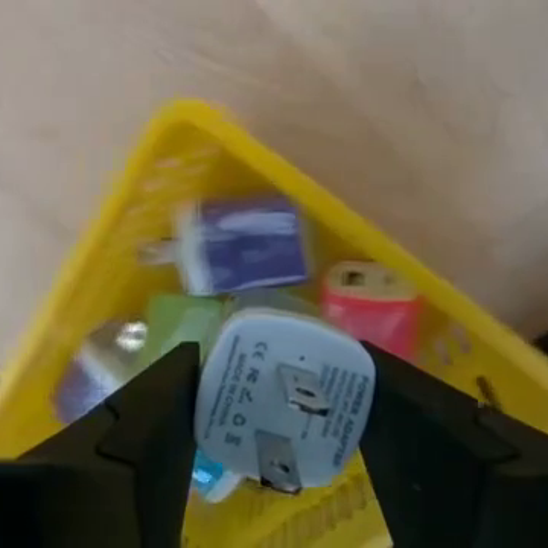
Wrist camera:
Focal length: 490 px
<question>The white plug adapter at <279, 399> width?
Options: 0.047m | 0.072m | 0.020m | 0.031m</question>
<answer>0.031m</answer>
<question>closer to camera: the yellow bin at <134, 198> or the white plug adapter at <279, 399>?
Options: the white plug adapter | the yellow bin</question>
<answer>the white plug adapter</answer>
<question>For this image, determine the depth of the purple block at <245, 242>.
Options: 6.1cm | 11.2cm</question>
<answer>11.2cm</answer>
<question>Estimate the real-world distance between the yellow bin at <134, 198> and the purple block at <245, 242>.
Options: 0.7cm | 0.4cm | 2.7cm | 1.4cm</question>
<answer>2.7cm</answer>
